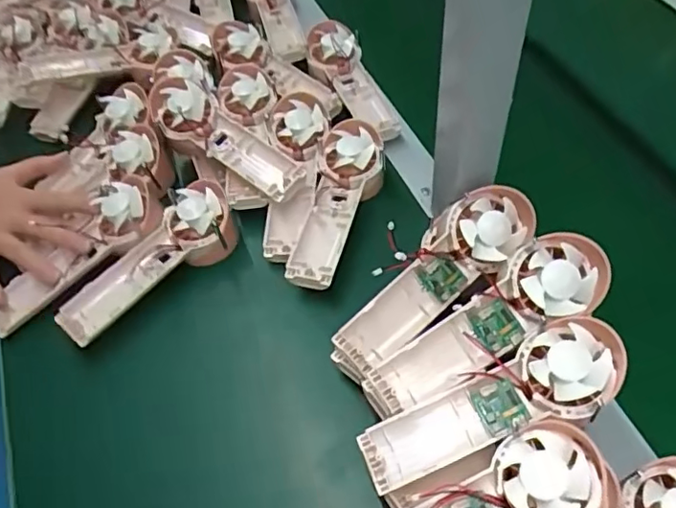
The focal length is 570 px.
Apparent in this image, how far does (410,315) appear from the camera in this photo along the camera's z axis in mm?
441

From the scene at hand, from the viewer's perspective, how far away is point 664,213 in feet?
2.489

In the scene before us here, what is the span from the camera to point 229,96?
59.7 cm

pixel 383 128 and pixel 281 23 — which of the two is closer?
pixel 383 128

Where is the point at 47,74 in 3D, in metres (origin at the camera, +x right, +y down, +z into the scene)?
(-0.326, -0.201, 0.656)

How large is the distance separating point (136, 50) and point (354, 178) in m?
0.302

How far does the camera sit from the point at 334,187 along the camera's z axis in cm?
54.2

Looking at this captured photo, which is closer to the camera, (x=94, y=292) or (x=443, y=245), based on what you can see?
(x=443, y=245)

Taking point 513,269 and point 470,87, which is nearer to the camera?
point 513,269

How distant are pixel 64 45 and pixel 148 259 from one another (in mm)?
321

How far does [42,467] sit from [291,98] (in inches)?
15.47

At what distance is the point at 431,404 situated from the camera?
1.234ft

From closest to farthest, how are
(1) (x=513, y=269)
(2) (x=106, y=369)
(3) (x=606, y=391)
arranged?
(3) (x=606, y=391) < (1) (x=513, y=269) < (2) (x=106, y=369)

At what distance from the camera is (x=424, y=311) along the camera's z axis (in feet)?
1.422

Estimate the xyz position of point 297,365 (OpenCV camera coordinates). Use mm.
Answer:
(-34, 93, 472)

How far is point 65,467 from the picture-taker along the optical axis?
1.473ft

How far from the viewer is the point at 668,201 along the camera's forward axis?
29.23 inches

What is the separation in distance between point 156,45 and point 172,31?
35mm

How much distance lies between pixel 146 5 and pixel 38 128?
0.647 ft

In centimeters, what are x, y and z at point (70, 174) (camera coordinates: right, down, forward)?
(-26.8, -7.9, 58.2)

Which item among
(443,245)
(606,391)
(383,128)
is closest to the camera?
(606,391)

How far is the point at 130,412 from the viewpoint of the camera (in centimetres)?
45.9

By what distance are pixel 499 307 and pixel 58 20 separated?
60.7 cm
